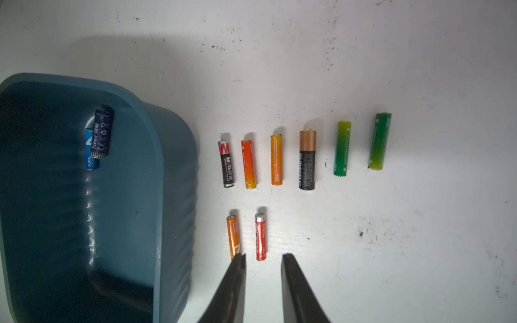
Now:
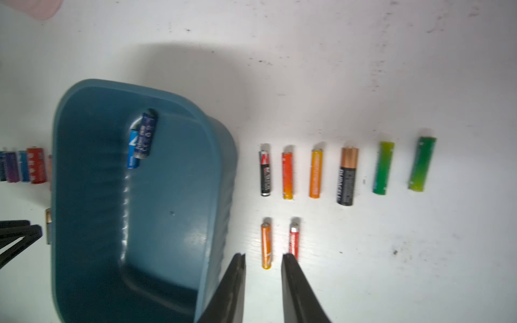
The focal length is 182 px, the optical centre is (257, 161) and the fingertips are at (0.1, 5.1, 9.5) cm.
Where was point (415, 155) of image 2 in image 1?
[373, 133]
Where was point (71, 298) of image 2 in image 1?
[32, 310]
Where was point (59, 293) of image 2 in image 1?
[16, 306]
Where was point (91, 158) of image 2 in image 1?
[41, 161]
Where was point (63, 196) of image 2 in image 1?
[11, 204]
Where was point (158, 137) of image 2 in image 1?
[116, 134]
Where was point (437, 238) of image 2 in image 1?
[400, 216]
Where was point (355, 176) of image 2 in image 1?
[315, 159]
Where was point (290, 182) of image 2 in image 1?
[252, 170]
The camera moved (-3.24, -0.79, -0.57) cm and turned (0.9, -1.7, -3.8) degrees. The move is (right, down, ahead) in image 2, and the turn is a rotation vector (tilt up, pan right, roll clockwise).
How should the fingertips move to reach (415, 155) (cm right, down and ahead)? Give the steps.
In image 1: (373, 133)
Lens distortion: small
Corrected for the turn = (373, 133) rotated by (-0.9, 1.7, 3.8) degrees = (382, 143)
Shift in x = 382 - 415 = -33 px
Pixels from centre = 382 - 257 = 125 px
Depth = (focal length × move right - pixels from centre × move ahead) / shift = (182 × (-3.24) - 125 × (-0.57)) / (-33) = (-589.68 - (-71.25)) / (-33) = -518.43 / (-33) = 15.7 cm
Right of the camera = (x - centre x) × depth / focal length = (415 - 257) × 15.7 / 182 = 13.6 cm
Down from the camera = (y - centre y) × depth / focal length = (155 - 161) × 15.7 / 182 = -0.5 cm
Offset = (right, down, depth) - fingertips = (13.6, -0.5, 15.7) - (0.1, 5.1, 9.5) = (13.5, -5.6, 6.2) cm
Between the fingers? no
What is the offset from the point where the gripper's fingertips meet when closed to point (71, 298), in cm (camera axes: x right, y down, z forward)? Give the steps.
In image 1: (32, 310)
Lens distortion: small
Corrected for the turn = (32, 310) rotated by (-0.9, 1.7, 3.8) degrees = (34, 295)
Shift in x = 34 - 71 = -37 px
Pixels from centre = 34 - 257 = -223 px
Depth = (focal length × move right - pixels from centre × move ahead) / shift = (182 × (-3.24) - (-223) × (-0.57)) / (-37) = (-589.68 - 127.11) / (-37) = -716.79 / (-37) = 19.4 cm
Right of the camera ≈ -20.0 cm
Down from the camera ≈ 13.8 cm
Offset = (right, down, depth) - fingertips = (-20.0, 13.8, 19.4) - (0.1, 5.1, 9.5) = (-20.1, 8.7, 9.9) cm
Between the fingers? no
